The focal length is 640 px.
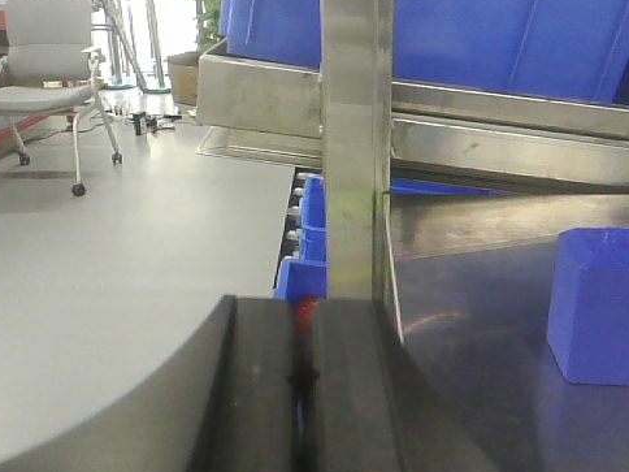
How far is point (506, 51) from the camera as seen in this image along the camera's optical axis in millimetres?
689

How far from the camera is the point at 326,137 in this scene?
599mm

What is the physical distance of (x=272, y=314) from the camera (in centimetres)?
10.8

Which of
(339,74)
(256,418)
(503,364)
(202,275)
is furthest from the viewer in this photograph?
(202,275)

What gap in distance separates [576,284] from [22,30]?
125.19 inches

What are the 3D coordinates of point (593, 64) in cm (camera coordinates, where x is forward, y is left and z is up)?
(70.5, -30.1, 18.7)

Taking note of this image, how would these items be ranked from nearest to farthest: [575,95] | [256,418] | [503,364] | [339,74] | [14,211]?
[256,418]
[503,364]
[339,74]
[575,95]
[14,211]

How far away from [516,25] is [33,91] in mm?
2671

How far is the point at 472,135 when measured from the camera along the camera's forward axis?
60.9 centimetres

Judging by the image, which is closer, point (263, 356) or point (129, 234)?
point (263, 356)

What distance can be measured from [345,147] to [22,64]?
9.187 ft

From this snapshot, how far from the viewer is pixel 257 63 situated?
25.02 inches

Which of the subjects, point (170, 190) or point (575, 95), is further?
point (170, 190)

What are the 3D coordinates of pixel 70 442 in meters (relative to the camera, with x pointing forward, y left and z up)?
(0.070, 0.026, -0.022)

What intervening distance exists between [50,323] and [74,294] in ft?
0.537

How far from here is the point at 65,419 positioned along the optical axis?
4.756 ft

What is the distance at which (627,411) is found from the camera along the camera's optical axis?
1.083ft

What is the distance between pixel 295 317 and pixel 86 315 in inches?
73.83

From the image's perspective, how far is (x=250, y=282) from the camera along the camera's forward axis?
6.711ft

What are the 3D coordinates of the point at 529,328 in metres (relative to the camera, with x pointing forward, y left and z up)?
(0.400, -0.129, -0.055)

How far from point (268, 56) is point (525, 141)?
0.890 ft

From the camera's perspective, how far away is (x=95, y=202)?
2.726m

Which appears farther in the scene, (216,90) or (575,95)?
(575,95)
